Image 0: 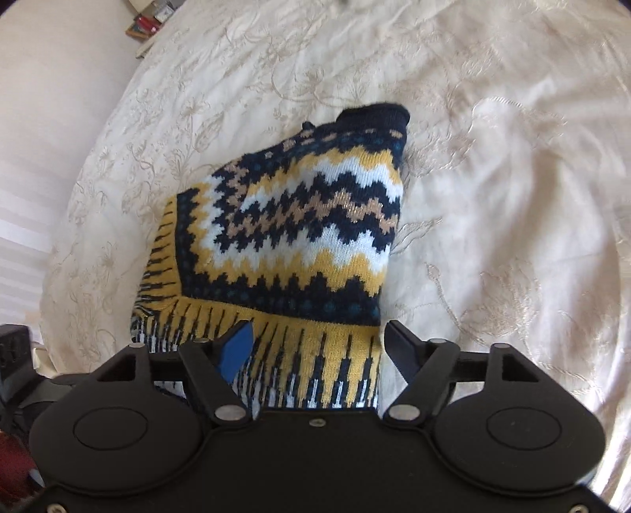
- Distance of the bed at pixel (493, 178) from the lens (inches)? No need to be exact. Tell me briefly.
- I'd say 7 inches.
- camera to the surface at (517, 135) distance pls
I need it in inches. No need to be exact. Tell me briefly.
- It's about 6 inches away.
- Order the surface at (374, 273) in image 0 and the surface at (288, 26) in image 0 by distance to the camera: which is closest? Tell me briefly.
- The surface at (374, 273) in image 0, I think.
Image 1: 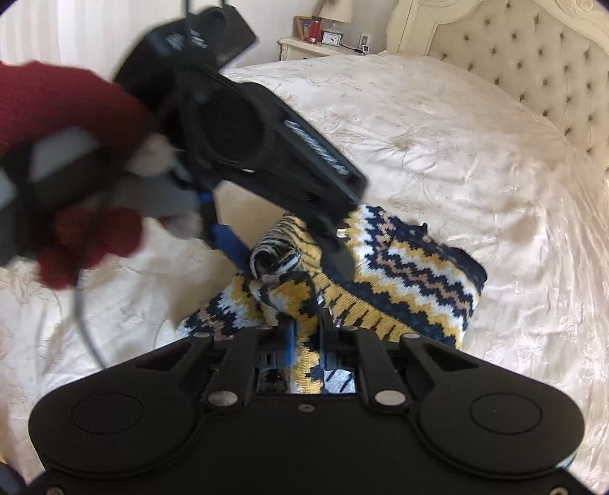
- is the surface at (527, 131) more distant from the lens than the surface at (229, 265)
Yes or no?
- yes
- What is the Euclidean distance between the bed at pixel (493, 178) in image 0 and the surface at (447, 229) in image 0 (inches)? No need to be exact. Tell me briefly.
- The distance is about 2 inches.
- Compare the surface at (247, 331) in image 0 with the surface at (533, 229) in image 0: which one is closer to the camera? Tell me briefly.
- The surface at (247, 331) in image 0 is nearer the lens.
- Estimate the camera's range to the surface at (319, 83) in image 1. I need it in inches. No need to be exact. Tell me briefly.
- Its depth is about 25 inches.
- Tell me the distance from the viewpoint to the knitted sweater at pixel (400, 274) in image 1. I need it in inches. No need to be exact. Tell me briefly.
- It's 10 inches away.
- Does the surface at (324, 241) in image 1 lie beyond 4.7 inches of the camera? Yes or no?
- yes
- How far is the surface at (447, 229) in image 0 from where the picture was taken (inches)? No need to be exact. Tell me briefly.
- The depth is 7 inches.
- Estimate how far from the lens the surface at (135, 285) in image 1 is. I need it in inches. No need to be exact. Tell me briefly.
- 10 inches.
